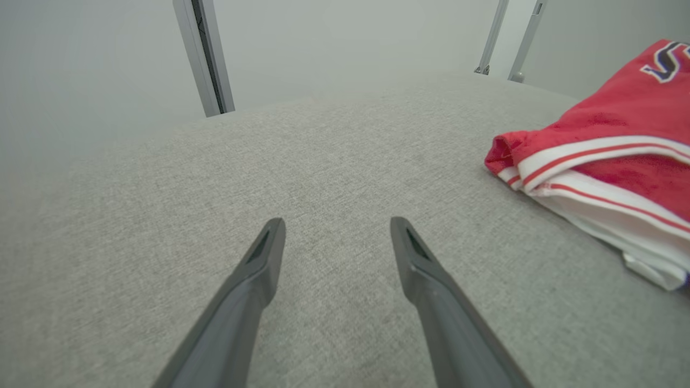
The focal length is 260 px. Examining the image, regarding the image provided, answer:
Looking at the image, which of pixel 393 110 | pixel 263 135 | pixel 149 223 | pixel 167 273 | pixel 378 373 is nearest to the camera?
pixel 378 373

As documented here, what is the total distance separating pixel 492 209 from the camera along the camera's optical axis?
0.532 ft

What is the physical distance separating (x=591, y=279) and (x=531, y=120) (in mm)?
210

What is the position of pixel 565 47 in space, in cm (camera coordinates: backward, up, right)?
(-81.3, 51.4, 70.5)

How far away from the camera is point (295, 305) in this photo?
0.110m

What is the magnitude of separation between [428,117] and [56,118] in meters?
0.557

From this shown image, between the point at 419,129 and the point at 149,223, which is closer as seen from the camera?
the point at 149,223

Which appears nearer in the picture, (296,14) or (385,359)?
(385,359)

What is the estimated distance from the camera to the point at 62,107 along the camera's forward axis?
1.278 ft

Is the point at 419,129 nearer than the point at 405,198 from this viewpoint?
No

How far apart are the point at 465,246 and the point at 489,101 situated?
10.37 inches

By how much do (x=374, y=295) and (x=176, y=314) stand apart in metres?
0.082

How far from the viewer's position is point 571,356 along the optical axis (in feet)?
0.339

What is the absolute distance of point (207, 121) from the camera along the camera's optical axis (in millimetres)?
265

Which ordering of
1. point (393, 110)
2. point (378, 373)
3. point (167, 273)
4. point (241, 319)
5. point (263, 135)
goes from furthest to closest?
point (393, 110), point (263, 135), point (167, 273), point (378, 373), point (241, 319)

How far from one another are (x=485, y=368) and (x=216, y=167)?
192mm

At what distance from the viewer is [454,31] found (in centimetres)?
82.6

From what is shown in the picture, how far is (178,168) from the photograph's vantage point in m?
0.188

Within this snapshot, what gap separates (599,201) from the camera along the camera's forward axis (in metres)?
0.142

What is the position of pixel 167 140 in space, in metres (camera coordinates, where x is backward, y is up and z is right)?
(-0.230, 0.058, -0.158)

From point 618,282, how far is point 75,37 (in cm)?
65.5

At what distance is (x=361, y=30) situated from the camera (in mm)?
647

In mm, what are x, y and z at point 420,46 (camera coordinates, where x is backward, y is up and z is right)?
(-777, 476, 221)
